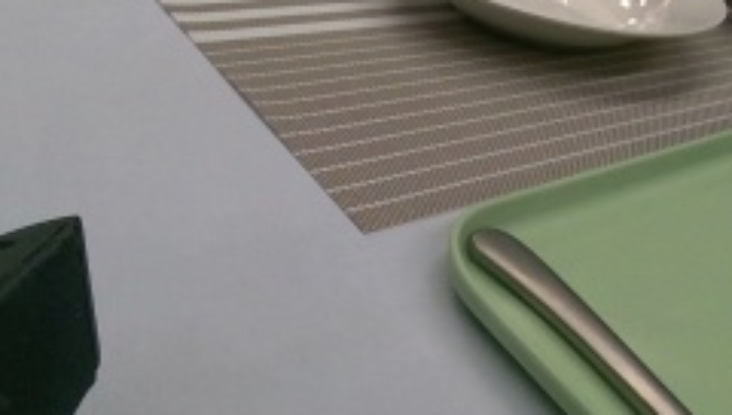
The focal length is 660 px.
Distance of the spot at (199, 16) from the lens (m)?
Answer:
About 0.347 m
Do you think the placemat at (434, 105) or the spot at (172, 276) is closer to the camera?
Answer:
The spot at (172, 276)
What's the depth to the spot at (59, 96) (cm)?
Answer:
About 26.6 cm
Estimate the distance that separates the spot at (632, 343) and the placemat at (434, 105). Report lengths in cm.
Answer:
About 15.0 cm
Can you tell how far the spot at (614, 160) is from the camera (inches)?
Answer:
About 11.8 in
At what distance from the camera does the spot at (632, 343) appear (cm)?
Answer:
About 20.5 cm
